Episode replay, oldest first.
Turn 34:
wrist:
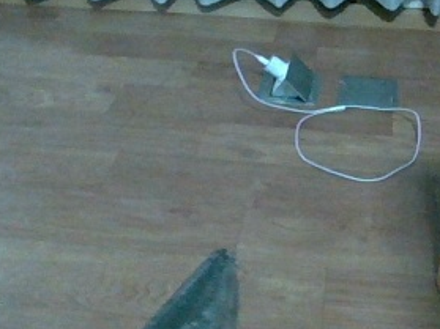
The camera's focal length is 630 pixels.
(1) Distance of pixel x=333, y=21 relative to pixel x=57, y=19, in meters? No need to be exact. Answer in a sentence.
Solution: A string stretched from pixel x=57, y=19 to pixel x=333, y=21 would measure 0.72 metres.
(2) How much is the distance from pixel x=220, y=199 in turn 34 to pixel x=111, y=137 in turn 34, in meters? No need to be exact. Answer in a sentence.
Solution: Pixel x=220, y=199 in turn 34 and pixel x=111, y=137 in turn 34 are 0.29 metres apart.
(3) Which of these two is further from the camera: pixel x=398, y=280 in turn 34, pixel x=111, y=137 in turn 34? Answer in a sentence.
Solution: Measured from the camera, the farther of pixel x=398, y=280 in turn 34 and pixel x=111, y=137 in turn 34 is pixel x=111, y=137 in turn 34.
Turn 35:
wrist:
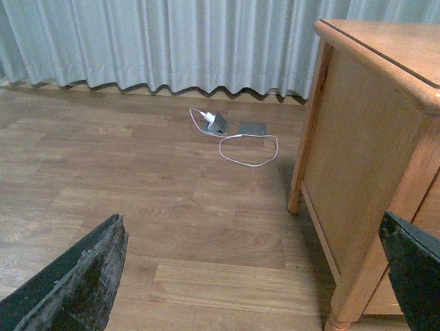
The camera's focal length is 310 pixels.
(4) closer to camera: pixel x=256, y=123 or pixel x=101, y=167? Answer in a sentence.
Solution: Between pixel x=101, y=167 and pixel x=256, y=123, the nearer to the camera turns out to be pixel x=101, y=167.
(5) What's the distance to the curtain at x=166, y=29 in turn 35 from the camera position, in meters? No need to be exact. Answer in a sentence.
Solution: The camera is separated from the curtain at x=166, y=29 in turn 35 by 1.53 metres.
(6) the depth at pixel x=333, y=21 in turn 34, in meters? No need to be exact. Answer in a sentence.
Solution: The distance from the camera to pixel x=333, y=21 in turn 34 comes out to 1.65 metres.
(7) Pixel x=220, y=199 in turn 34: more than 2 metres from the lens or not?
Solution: no
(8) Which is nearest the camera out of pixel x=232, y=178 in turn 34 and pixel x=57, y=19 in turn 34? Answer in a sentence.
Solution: Of pixel x=232, y=178 in turn 34 and pixel x=57, y=19 in turn 34, the one in front from the camera's view is pixel x=232, y=178 in turn 34.
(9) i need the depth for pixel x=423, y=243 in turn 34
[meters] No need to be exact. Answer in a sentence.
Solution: The estimated depth of pixel x=423, y=243 in turn 34 from the camera is 0.96 metres.
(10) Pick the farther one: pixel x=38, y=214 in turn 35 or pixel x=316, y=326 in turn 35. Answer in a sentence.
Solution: Between pixel x=316, y=326 in turn 35 and pixel x=38, y=214 in turn 35, the one that lies farther from the camera is pixel x=38, y=214 in turn 35.
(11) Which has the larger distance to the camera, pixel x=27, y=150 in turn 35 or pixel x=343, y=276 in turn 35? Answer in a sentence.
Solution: Seen from the camera, of pixel x=27, y=150 in turn 35 and pixel x=343, y=276 in turn 35 the further one is pixel x=27, y=150 in turn 35.
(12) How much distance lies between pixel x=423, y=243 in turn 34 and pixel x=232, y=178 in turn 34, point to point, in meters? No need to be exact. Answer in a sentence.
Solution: As the crow flies, pixel x=423, y=243 in turn 34 to pixel x=232, y=178 in turn 34 is 0.35 metres.
